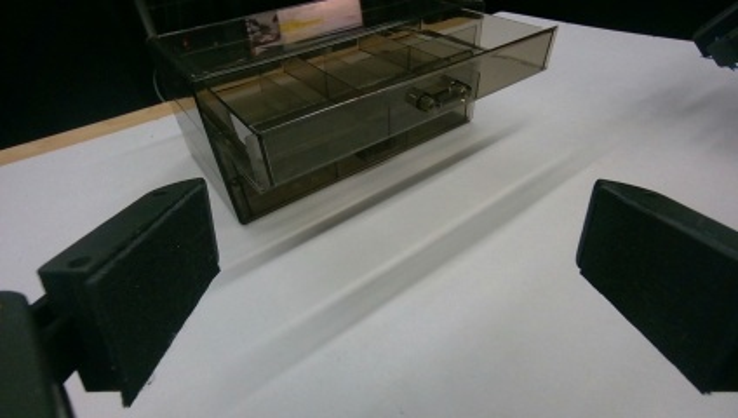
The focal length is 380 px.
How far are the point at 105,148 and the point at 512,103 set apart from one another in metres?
0.424

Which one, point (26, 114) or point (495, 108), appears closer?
point (495, 108)

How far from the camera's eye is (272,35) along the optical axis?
32.8cm

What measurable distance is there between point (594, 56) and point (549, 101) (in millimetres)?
169

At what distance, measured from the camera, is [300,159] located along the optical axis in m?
0.192

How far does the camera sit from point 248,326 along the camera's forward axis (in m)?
0.207

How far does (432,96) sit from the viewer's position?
22.5 cm

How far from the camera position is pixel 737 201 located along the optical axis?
0.258 metres

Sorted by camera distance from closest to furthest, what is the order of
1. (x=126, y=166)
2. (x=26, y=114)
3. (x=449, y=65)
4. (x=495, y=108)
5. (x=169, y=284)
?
(x=169, y=284) < (x=449, y=65) < (x=126, y=166) < (x=495, y=108) < (x=26, y=114)

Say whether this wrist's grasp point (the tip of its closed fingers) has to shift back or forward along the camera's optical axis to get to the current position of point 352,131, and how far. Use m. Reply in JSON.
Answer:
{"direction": "forward", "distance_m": 0.092}

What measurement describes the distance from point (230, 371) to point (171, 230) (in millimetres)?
140

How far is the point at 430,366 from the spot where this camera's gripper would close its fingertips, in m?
0.104

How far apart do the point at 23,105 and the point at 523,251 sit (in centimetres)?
205.1

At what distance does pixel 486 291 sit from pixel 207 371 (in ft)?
0.503

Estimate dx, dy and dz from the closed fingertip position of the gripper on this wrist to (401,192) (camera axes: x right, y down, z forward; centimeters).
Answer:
(1.5, -1.5, 18.0)

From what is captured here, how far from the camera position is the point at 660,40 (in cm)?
52.6

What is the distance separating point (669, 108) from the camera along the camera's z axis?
14.50 inches

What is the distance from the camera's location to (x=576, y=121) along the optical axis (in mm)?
362

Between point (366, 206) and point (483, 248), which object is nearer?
point (483, 248)

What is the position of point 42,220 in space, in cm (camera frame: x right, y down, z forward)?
(-25.6, 0.9, 29.4)

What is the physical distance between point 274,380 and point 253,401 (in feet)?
0.041

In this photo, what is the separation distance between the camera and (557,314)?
200 mm

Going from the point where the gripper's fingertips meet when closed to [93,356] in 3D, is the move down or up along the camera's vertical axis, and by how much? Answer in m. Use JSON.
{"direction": "down", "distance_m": 0.021}

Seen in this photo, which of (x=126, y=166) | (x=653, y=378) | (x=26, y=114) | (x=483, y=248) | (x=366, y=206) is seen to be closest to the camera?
(x=653, y=378)

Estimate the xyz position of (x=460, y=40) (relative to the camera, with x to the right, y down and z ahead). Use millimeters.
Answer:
(77, -143, 320)

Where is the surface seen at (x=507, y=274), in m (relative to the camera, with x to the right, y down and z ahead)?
(0.082, 0.038, 0.223)

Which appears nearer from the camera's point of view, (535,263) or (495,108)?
(535,263)
